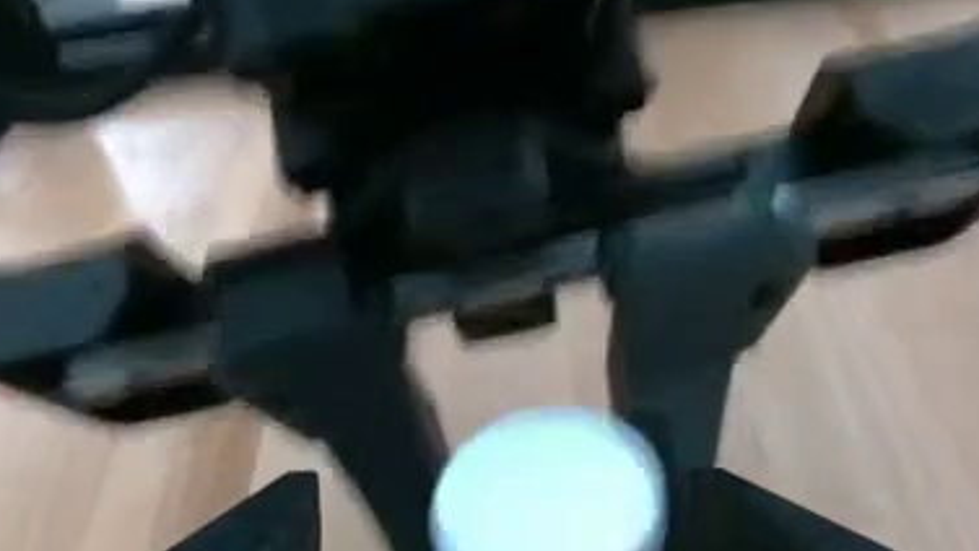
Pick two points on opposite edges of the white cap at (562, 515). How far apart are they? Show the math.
True span ≈ 2.8 cm
Opposite edges: (431, 523), (662, 509)
Span in pixels = √((662 − 431)² + (523 − 509)²) = 231 px
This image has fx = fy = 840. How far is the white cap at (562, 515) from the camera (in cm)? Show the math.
Depth = focal length × true span / span in pixels = 840 × 2.8 / 231 = 10.2 cm
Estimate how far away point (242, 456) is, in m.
0.25
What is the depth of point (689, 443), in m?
0.13
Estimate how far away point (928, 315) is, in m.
0.24
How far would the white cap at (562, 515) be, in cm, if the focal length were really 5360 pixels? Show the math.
Depth = focal length × true span / span in pixels = 5360 × 2.8 / 231 = 65.0 cm
